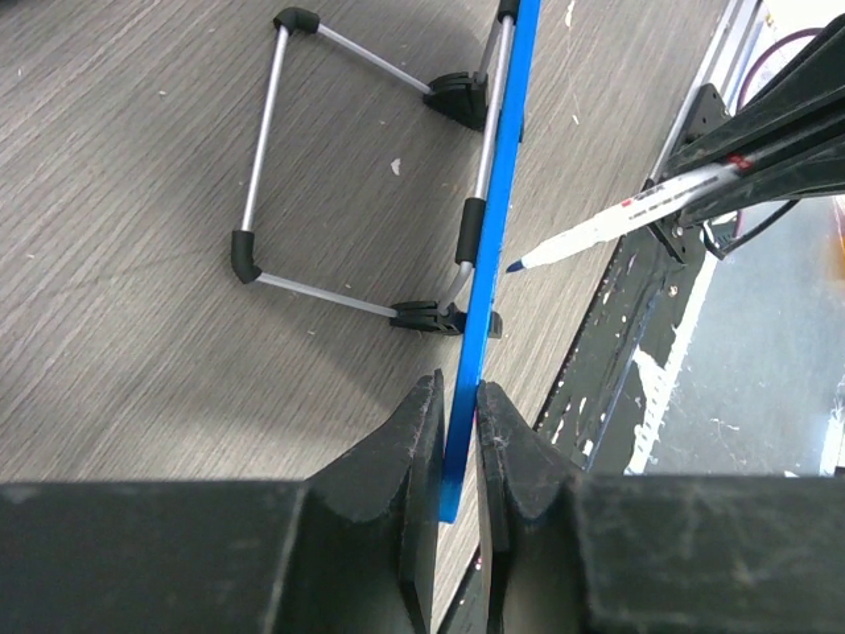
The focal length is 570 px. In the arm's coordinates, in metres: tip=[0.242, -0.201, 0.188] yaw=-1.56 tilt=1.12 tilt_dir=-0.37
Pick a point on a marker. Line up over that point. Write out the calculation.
Marker: at (662, 198)
Spot straight below the gripper: (248, 389)
Error right in the picture ≈ 0.072 m
Error up in the picture ≈ 0.062 m
Picture right, in the arm's axes = (cos(yaw), sin(yaw)) = (cos(-1.56), sin(-1.56)) = (0.011, -1.000)
Picture up, in the arm's axes = (-sin(yaw), cos(yaw)) = (1.000, 0.011)
Move = error right × picture right + error up × picture up = 0.072 × (0.011, -1.000) + 0.062 × (1.000, 0.011) = (0.063, -0.071) m
Target = tip + move = (0.242, -0.201) + (0.063, -0.071) = (0.305, -0.272) m
Distance to move = √(0.063² + (-0.071)²) = 0.095 m
Already lined up (within 0.02 m)? 0.095 ≥ 0.02, so no
